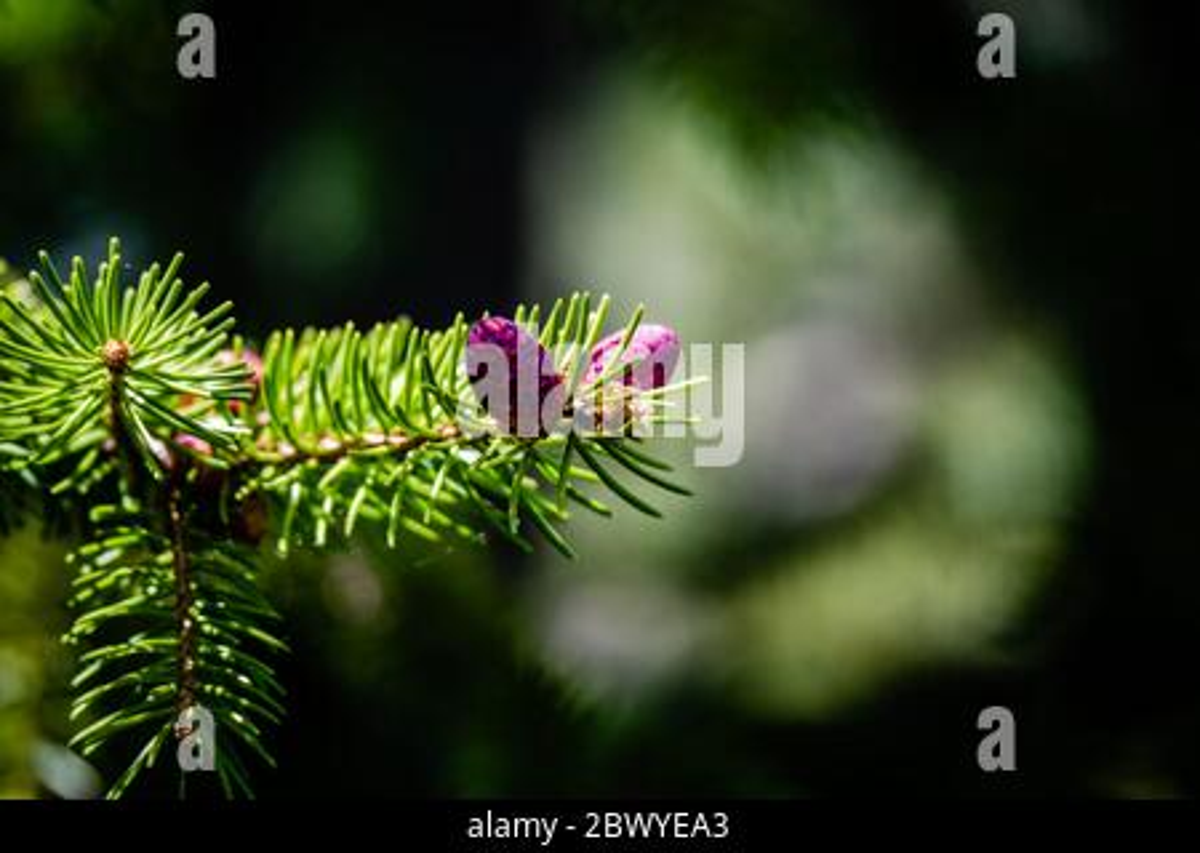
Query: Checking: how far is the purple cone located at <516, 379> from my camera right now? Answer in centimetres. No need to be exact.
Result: approx. 32 centimetres
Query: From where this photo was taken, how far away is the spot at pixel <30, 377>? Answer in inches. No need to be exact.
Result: approx. 13 inches
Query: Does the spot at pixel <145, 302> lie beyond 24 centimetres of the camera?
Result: yes
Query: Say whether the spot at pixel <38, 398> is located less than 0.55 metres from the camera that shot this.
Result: yes
